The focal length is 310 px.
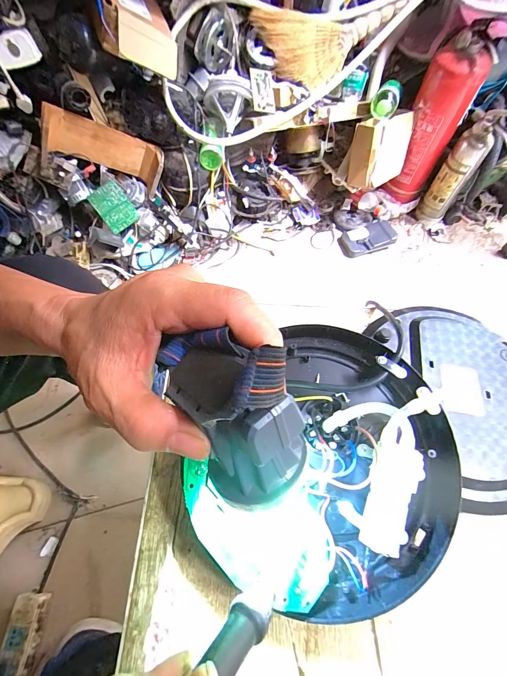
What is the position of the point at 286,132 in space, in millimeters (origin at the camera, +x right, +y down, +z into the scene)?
(96, -597, 904)

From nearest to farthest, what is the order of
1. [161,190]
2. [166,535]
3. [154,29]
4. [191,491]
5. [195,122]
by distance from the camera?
[191,491] < [166,535] < [154,29] < [195,122] < [161,190]

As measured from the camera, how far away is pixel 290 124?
2.911ft

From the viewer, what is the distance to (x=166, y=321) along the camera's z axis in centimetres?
15.2

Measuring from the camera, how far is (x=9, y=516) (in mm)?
596

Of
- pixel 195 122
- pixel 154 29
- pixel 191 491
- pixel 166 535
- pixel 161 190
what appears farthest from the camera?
pixel 161 190

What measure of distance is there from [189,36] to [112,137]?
0.333 metres

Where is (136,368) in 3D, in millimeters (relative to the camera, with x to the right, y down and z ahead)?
(-61, 16, 160)

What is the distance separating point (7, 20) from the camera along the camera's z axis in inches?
26.34

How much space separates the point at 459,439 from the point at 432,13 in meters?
1.103

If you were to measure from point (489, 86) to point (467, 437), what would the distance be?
3.673 feet

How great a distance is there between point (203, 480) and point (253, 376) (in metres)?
0.166

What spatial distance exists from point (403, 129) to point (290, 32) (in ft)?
1.309

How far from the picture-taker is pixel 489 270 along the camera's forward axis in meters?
1.026

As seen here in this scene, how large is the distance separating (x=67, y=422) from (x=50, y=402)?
0.235ft

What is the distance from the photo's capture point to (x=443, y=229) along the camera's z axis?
3.581 ft

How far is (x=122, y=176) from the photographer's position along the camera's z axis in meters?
0.977

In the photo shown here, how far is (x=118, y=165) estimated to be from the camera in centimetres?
95.7

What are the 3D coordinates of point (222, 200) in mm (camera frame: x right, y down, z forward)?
(-102, -453, 1025)

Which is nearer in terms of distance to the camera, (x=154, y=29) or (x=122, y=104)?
(x=154, y=29)

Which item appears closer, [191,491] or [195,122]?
[191,491]

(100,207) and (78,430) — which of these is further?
(100,207)

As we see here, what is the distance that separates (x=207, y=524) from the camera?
229 mm
